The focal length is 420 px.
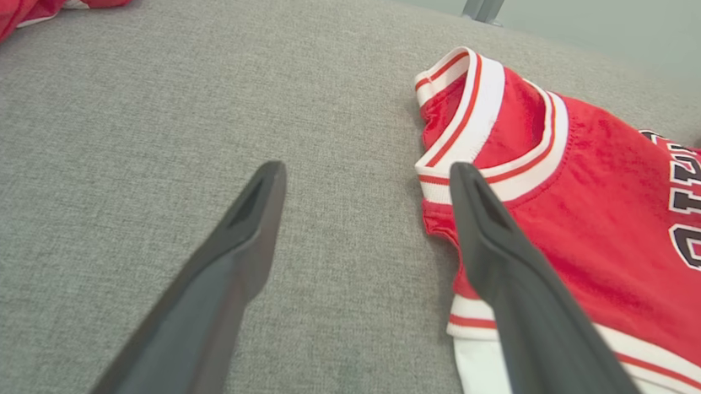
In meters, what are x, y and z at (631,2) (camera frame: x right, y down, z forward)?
(0.524, -0.361, 0.715)

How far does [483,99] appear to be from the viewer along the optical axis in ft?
0.703

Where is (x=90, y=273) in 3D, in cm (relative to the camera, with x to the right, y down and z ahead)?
(-9.8, 2.9, 15.8)

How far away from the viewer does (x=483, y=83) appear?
0.218 meters

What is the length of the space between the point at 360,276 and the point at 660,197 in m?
0.177

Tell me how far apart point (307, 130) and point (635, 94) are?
0.307 m

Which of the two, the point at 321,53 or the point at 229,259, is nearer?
the point at 229,259

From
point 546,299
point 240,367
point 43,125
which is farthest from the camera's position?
point 43,125

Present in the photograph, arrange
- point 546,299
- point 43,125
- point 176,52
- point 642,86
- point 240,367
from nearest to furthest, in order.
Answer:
point 546,299
point 240,367
point 43,125
point 176,52
point 642,86

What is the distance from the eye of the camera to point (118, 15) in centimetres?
25.6

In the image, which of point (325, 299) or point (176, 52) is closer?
point (325, 299)

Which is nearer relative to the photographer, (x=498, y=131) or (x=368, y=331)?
(x=368, y=331)

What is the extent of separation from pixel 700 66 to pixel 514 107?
926mm

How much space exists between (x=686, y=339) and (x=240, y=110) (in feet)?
0.793

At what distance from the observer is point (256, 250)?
0.085 metres

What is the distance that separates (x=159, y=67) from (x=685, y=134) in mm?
394

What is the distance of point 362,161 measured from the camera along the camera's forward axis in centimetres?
21.9

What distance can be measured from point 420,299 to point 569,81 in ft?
0.846

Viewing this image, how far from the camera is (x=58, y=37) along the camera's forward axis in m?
0.230

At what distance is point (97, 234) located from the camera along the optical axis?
0.547ft

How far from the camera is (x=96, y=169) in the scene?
0.602 ft

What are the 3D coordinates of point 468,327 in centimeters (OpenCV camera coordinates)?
(4.8, 5.2, 17.1)

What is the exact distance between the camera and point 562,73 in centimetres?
34.3
